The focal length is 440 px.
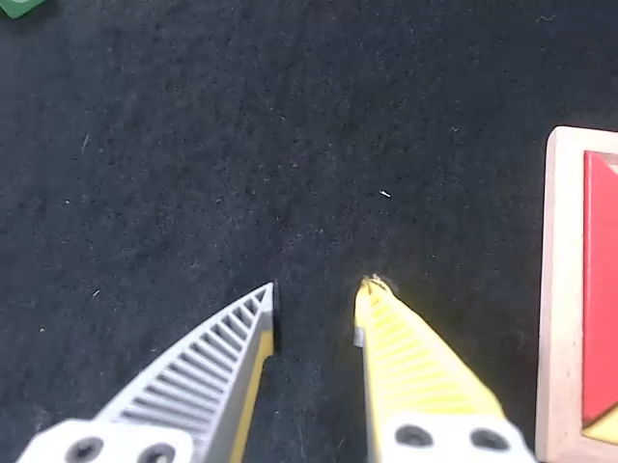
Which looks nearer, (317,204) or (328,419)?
(328,419)

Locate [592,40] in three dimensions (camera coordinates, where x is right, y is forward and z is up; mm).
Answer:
(125, 186, 79)

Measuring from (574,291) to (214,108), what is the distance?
15.6cm

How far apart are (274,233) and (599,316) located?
0.112 metres

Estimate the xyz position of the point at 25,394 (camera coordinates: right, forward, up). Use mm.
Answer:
(-99, 159, -61)

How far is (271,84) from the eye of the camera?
197 millimetres

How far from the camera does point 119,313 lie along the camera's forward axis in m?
0.166

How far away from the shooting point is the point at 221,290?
0.164 m

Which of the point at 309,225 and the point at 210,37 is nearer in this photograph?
the point at 309,225

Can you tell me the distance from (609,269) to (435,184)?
0.208 ft

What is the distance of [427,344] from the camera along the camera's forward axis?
0.333 feet

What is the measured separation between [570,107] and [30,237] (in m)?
0.226

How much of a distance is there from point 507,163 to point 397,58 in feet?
0.219

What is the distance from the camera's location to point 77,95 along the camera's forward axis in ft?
0.679

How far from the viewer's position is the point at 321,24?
207mm

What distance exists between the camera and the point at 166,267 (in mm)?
171

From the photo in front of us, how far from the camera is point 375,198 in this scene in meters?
0.171

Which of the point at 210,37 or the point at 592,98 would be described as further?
the point at 210,37

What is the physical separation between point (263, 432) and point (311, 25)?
175mm

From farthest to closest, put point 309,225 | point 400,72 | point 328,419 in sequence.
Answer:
point 400,72, point 309,225, point 328,419

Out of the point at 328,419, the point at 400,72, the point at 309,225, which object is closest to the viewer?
the point at 328,419

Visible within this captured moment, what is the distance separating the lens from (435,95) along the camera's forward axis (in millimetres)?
185

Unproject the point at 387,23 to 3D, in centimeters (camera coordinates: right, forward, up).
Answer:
(4.1, 20.2, 9.3)
